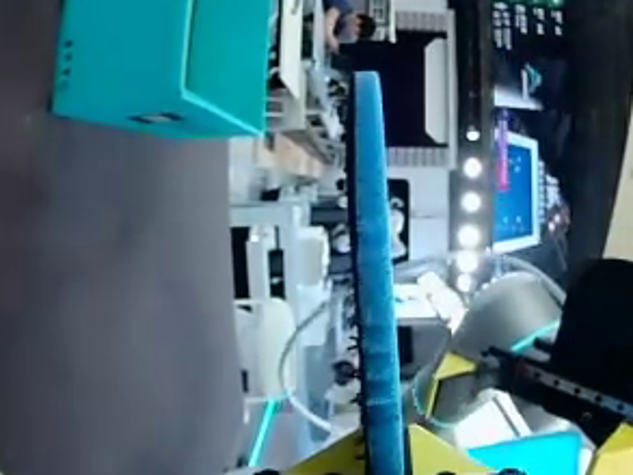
### From the camera's point of view, is the spot at pixel [322, 355] more than 10 feet away?
No.

### Let me know the depth of the spot at pixel [530, 31]. (in feet)
19 feet.

### From the viewpoint of this shot, is the spot at pixel [292, 147] under 30 feet away?
Yes.

### Tell me how far into the scene the spot at pixel [467, 39] sits, measured from the camera. (in feet)
19 feet.

### Need the farther of the spot at pixel [189, 46] and the spot at pixel [238, 156] from the camera.
The spot at pixel [238, 156].

### What's the distance between the spot at pixel [530, 31] and the spot at pixel [292, 147], in feet?
15 feet.

### Is the spot at pixel [612, 324] less than 0.33 feet from the camera?
No.

